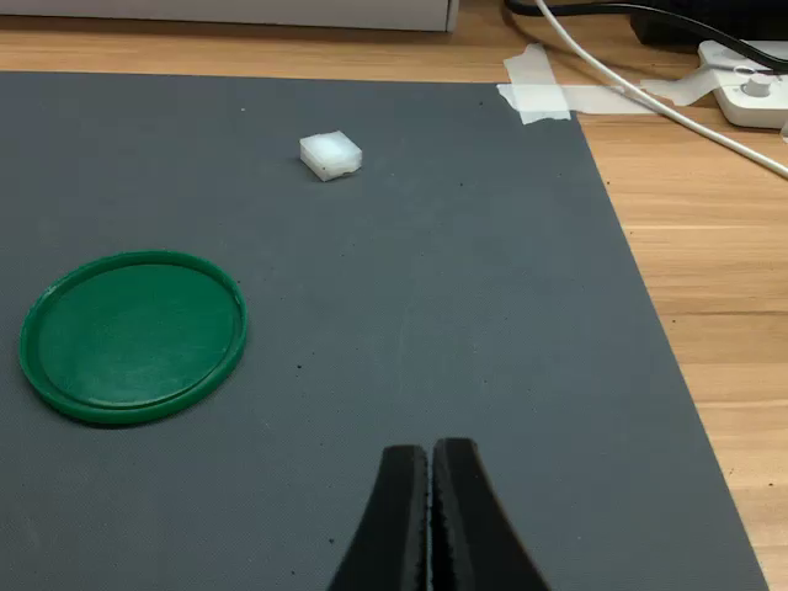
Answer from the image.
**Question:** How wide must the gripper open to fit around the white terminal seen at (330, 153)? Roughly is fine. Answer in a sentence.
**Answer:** The width of the white terminal seen at (330, 153) is 29 mm.

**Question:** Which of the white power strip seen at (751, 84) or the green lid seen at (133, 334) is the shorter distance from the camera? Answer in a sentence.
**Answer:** Between the white power strip seen at (751, 84) and the green lid seen at (133, 334), the one that comes first in depth is the green lid.

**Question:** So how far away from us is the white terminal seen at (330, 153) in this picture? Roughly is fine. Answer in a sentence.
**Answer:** The depth of the white terminal seen at (330, 153) is 373 mm.

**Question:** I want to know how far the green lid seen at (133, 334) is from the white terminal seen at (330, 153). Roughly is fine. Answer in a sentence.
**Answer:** The actual distance between the green lid seen at (133, 334) and the white terminal seen at (330, 153) is close to 136 mm.

